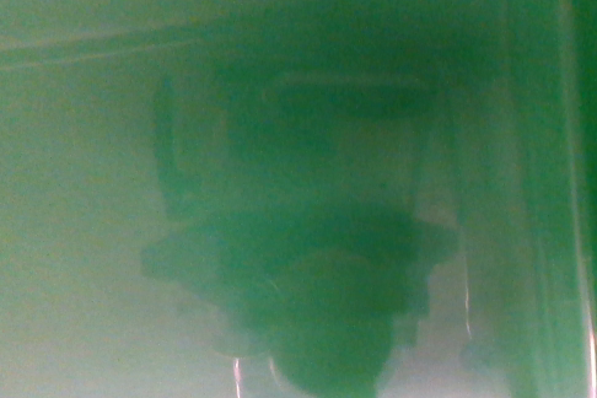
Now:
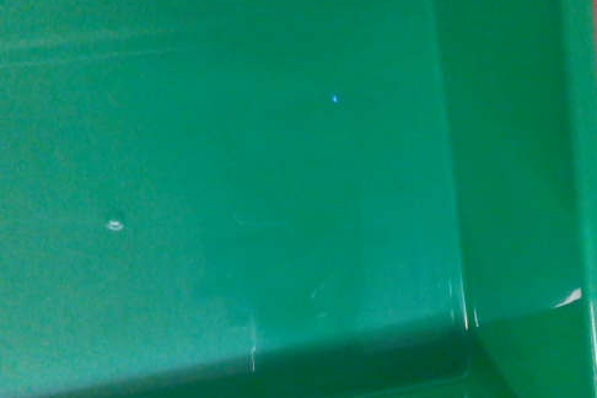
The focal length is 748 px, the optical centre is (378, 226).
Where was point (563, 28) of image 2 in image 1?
out of view
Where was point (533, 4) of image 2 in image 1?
out of view
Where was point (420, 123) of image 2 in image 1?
[534, 178]
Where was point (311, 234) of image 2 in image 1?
[331, 380]
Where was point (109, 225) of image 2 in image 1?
out of view
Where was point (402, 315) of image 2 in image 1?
out of view
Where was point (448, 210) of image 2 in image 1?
[580, 334]
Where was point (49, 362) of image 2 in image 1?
out of view
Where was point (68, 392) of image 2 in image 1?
out of view
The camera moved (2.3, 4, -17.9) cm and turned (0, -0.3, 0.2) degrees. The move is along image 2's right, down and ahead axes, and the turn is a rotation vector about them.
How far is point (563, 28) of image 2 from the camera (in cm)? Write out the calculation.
Same point in image 1: out of view, so can't triangulate
Depth ≈ 26.1 cm
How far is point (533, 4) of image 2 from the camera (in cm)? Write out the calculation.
Same point in image 1: out of view, so can't triangulate
Depth ≈ 27.8 cm
